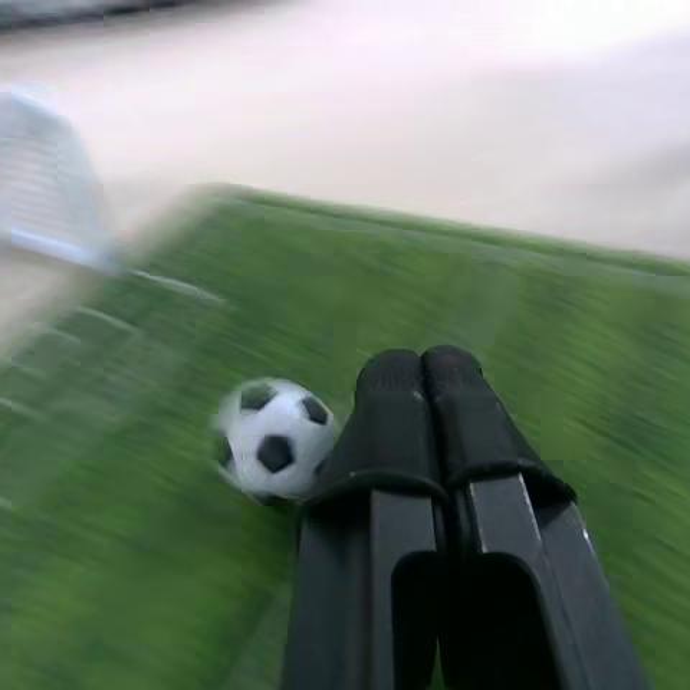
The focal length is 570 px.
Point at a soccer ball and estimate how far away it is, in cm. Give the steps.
Pixel: (276, 439)
Endpoints: (244, 490), (297, 384)
Apparent size = √((297 - 244)² + (490 - 384)²) = 119 px
Actual size ≈ 2.4 cm
Distance from the camera = focal length × actual size / apparent size = 570 × 2.4 / 119 = 11.5 cm
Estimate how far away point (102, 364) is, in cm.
16.3
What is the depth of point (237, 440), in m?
0.114
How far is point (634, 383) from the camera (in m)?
0.128
